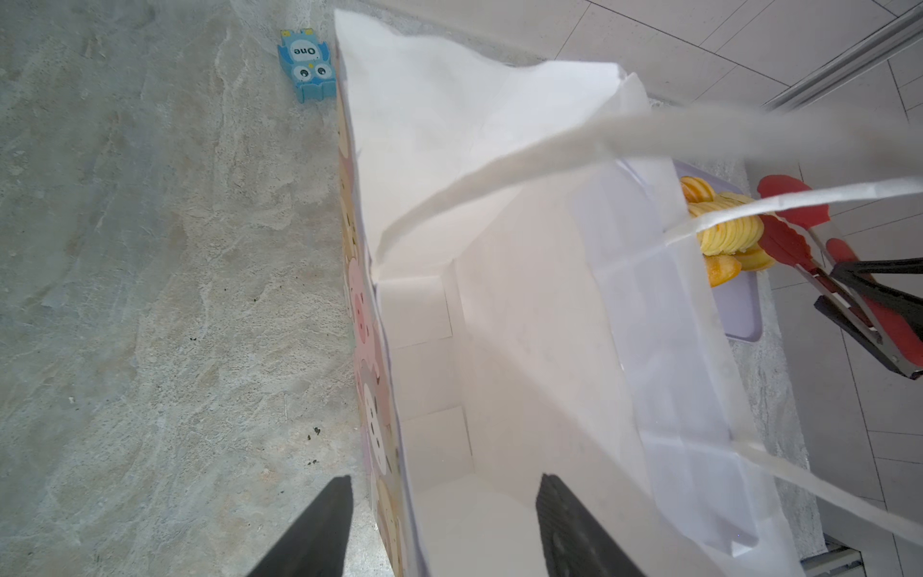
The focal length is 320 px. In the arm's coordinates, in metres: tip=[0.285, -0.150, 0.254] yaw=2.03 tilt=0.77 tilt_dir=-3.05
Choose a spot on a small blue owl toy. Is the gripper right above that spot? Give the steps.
Small blue owl toy: at (307, 64)
Where the gripper would land: (365, 419)
Error right in the picture ~ -0.081 m
Error up in the picture ~ 0.346 m
Picture right, in the arm's axes = (cos(yaw), sin(yaw)) = (cos(2.03), sin(2.03)) = (-0.443, 0.896)
Picture up, in the arm's axes = (-sin(yaw), cos(yaw)) = (-0.896, -0.443)
Move = error right * picture right + error up * picture up = -0.081 * (-0.443, 0.896) + 0.346 * (-0.896, -0.443) = (-0.274, -0.226) m
Target = tip + move = (0.285, -0.150) + (-0.274, -0.226) = (0.011, -0.376) m
Distance to move = sqrt((-0.274)**2 + (-0.226)**2) = 0.355 m
Lined up (within 0.02 m)? 0.355 >= 0.02, so no
